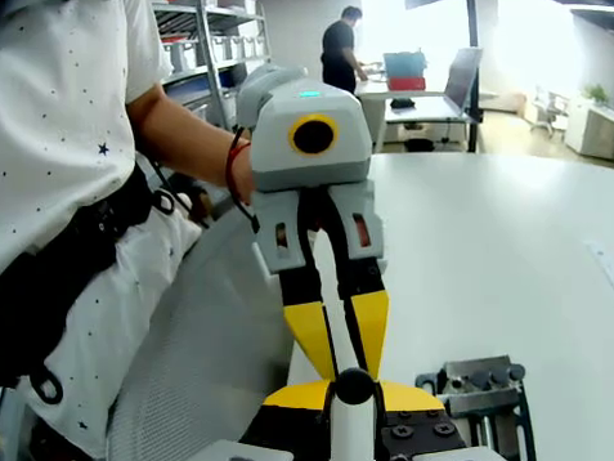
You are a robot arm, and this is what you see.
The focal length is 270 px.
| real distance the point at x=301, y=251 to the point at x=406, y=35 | 171.7 in |
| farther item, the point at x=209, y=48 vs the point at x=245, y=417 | the point at x=209, y=48 |
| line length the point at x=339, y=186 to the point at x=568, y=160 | 136.3 in |
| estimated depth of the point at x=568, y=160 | 76.8 in |
